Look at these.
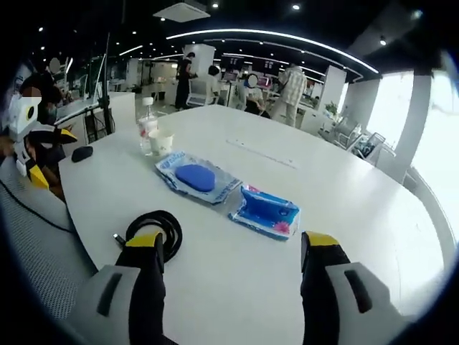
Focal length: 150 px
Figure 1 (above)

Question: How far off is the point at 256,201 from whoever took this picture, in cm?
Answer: 29.4

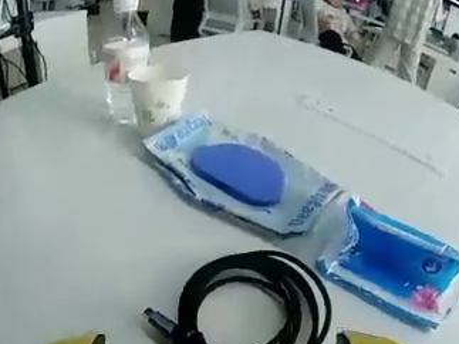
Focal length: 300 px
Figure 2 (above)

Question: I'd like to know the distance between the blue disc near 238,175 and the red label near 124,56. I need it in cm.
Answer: 21.0

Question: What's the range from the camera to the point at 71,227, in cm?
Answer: 24.8

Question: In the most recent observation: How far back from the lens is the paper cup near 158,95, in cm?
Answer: 33.6

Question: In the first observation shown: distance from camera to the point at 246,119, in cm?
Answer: 91.9

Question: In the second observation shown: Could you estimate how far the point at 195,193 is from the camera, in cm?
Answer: 29.4

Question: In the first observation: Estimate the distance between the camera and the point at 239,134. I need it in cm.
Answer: 67.2

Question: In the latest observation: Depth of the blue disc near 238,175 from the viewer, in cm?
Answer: 31.5

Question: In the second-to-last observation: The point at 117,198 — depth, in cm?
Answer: 26.5

